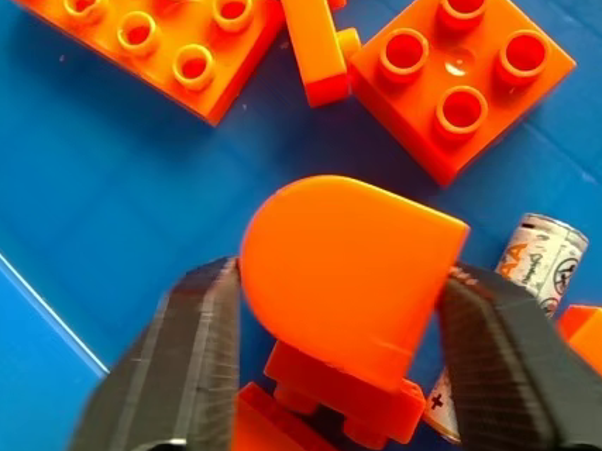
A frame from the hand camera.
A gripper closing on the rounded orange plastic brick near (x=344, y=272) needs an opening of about 3.3 centimeters.
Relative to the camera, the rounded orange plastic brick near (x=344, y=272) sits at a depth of 9.1 centimeters.
